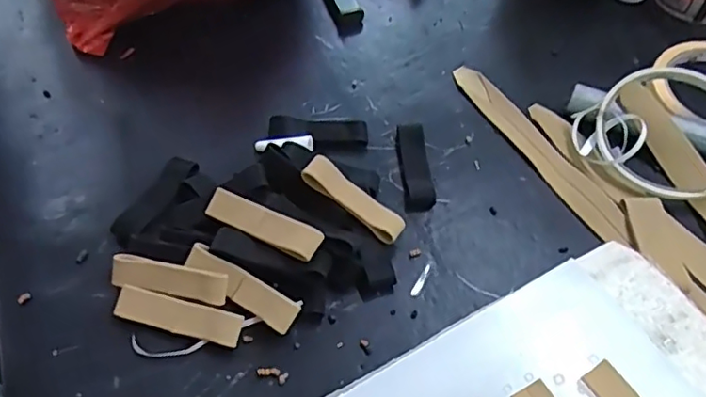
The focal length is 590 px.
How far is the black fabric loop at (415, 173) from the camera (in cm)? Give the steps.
Opposite edges: (409, 124), (422, 211)
True size ≈ 5.3 cm
Apparent size = √((422 - 409)² + (211 - 124)²) = 88 px
Distance from the camera = focal length × true size / apparent size = 590 × 5.3 / 88 = 35.5 cm
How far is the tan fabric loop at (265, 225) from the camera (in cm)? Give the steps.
Opposite edges: (211, 198), (317, 248)
True size ≈ 6.0 cm
Apparent size = √((317 - 211)² + (248 - 198)²) = 117 px
Distance from the camera = focal length × true size / apparent size = 590 × 6.0 / 117 = 30.3 cm
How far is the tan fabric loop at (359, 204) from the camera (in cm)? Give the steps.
Opposite edges: (308, 163), (398, 236)
True size ≈ 6.2 cm
Apparent size = √((398 - 308)² + (236 - 163)²) = 116 px
Distance from the camera = focal length × true size / apparent size = 590 × 6.2 / 116 = 31.5 cm
